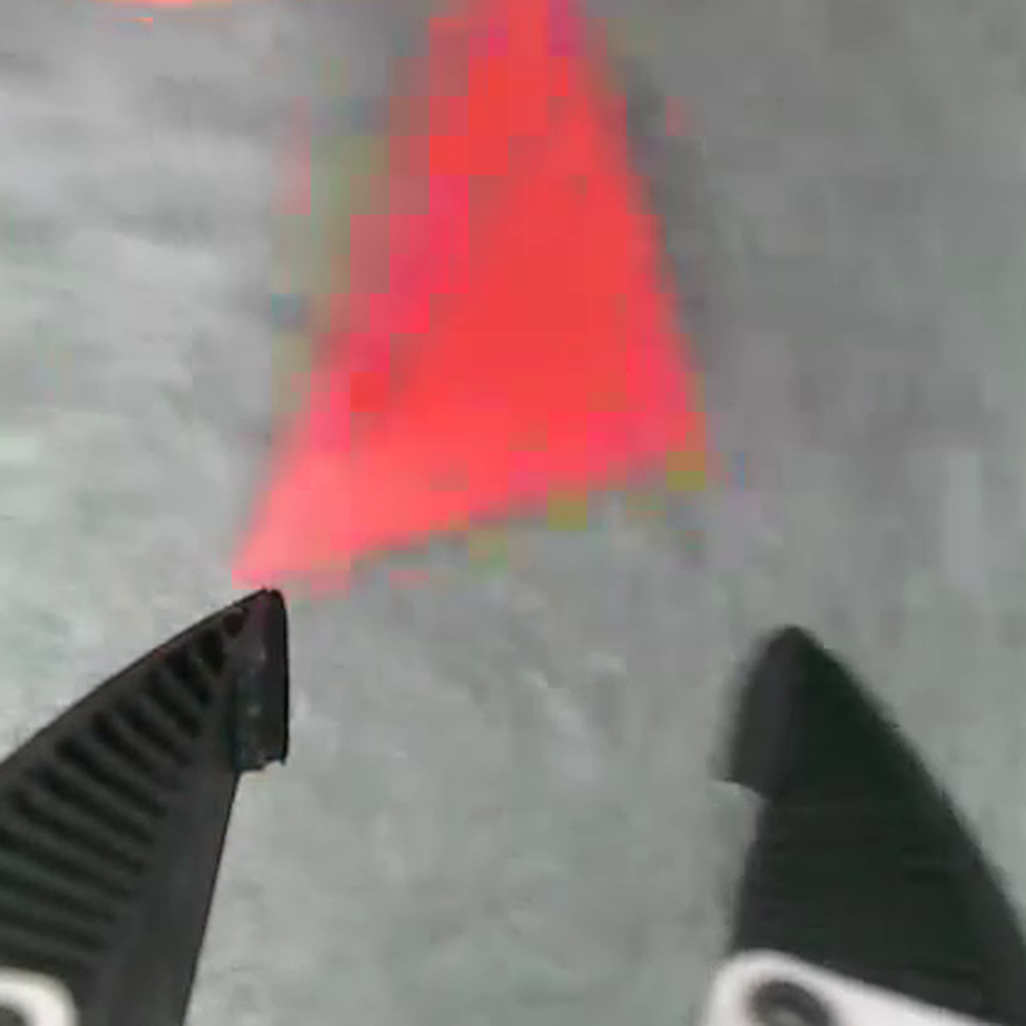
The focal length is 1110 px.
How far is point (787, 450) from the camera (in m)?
0.157
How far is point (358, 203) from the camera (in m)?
0.149
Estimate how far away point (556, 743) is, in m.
0.170
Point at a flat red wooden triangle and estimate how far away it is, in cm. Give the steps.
Pixel: (511, 331)
Opposite edges: (352, 239), (684, 350)
Span in the image = √((684 - 352)² + (350 - 239)²) = 350 px
Actual span ≈ 4.8 cm
Depth = focal length · actual span / span in the image = 1110 · 4.8 / 350 = 15.2 cm
